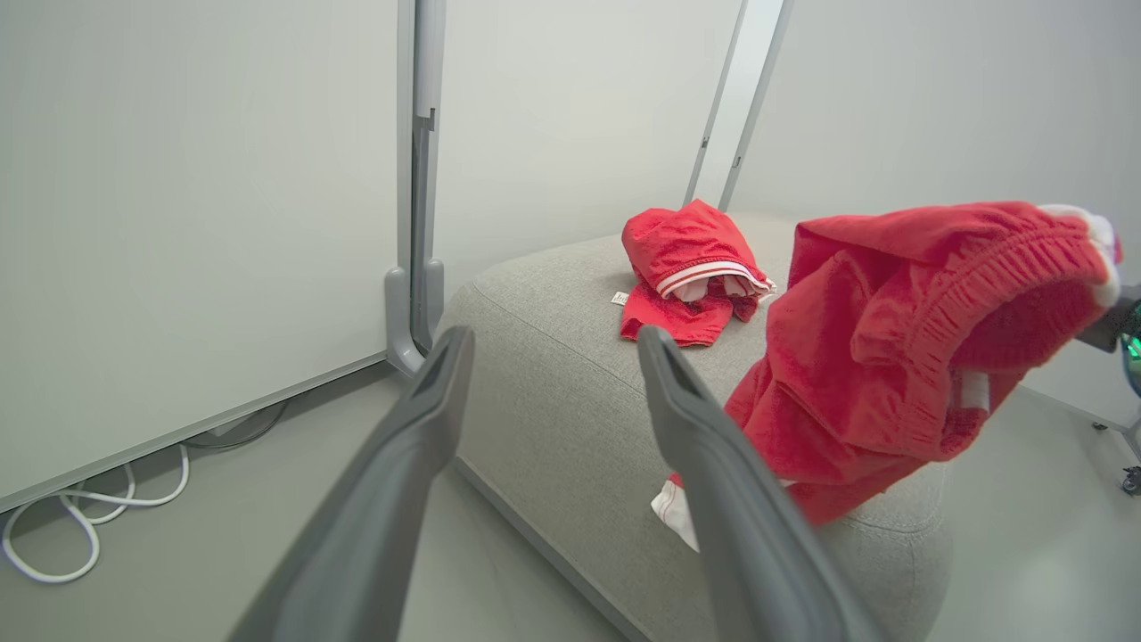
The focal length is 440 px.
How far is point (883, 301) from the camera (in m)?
0.179
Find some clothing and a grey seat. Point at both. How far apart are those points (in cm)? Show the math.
Clothing: at (702, 283), depth ≈ 45.2 cm
Grey seat: at (560, 457), depth ≈ 43.0 cm
Difference in the image plane ≈ 22.8 cm
Depth difference = 45.2 - 43.0 = 2.2 cm
Straight-line distance = √(difference in the image plane² + depth difference²) = √(22.8² + 2.2²) = 22.9 cm
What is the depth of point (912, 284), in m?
0.168
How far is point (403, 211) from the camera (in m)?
0.720
